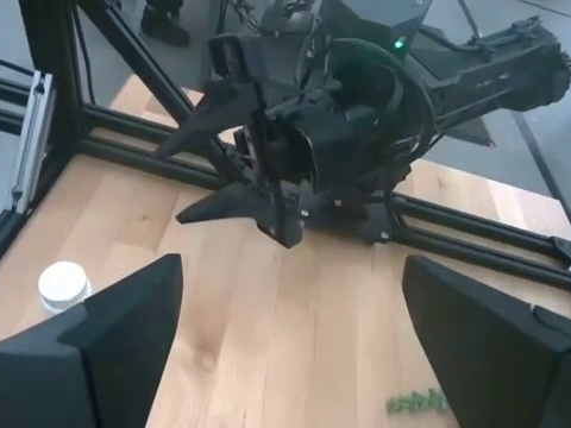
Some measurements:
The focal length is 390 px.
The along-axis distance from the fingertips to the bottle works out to 7 inches.
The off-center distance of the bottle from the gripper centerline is 7 inches left.
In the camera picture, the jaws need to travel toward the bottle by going down.
